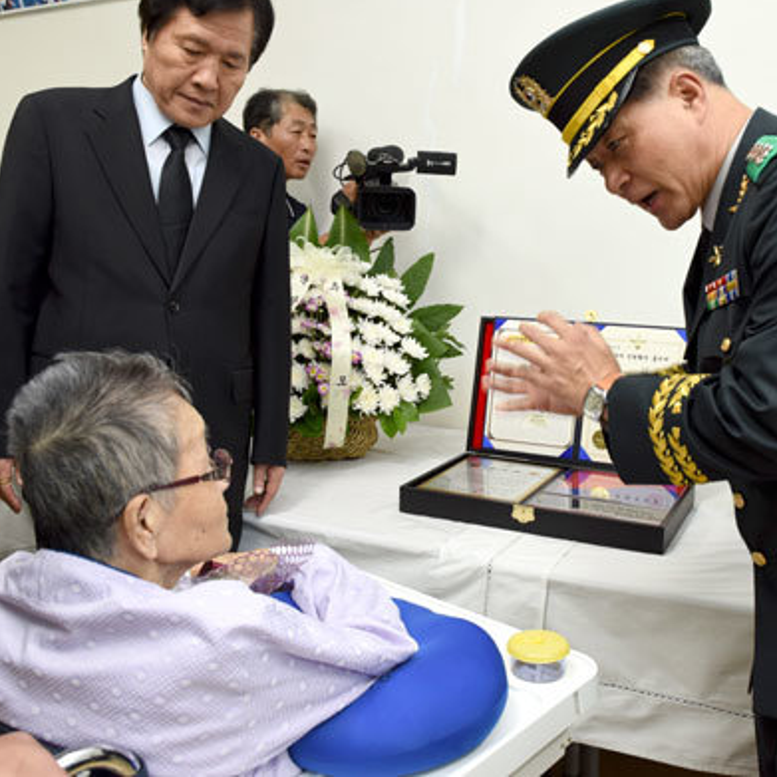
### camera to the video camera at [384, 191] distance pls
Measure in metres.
approximately 2.70 meters

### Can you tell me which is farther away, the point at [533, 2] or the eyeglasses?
the point at [533, 2]

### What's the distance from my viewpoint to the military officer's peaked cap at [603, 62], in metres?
approximately 1.57 meters

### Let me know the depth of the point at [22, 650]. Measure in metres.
approximately 1.34 meters

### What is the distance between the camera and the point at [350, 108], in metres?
approximately 3.08 meters

